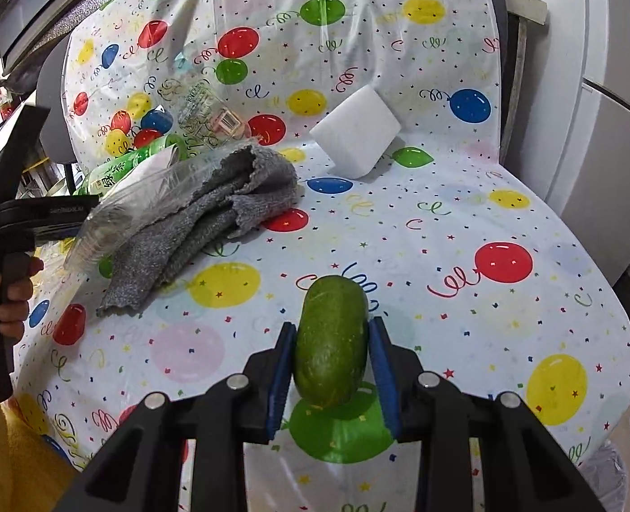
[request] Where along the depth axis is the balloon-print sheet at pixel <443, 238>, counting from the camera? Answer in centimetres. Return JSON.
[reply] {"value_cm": 19.5}
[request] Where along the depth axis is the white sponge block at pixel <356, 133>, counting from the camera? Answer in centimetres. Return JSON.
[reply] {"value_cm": 25.8}
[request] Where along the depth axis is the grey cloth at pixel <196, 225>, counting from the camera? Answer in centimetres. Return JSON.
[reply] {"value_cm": 19.4}
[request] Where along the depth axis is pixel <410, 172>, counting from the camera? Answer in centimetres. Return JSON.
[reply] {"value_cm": 28.0}
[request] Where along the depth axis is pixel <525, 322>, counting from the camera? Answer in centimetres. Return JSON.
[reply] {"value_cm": 13.0}
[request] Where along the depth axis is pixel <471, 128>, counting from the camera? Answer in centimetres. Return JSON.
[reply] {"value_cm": 28.3}
